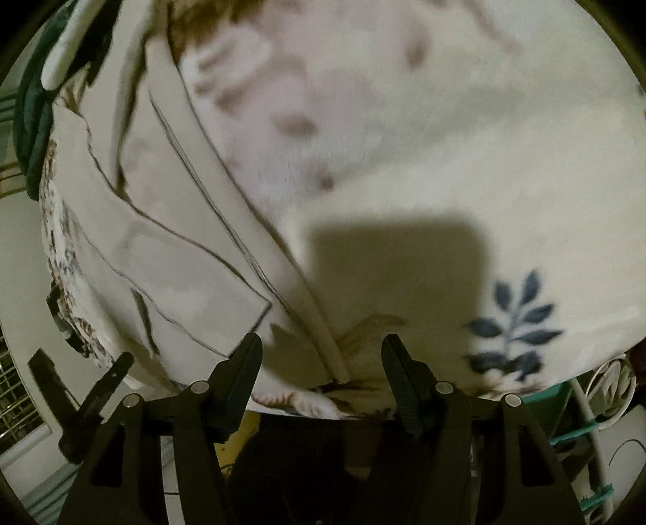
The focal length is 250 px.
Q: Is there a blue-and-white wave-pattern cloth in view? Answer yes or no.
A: No.
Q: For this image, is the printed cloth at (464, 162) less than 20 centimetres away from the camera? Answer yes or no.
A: Yes.
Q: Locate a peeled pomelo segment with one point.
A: No peeled pomelo segment visible.
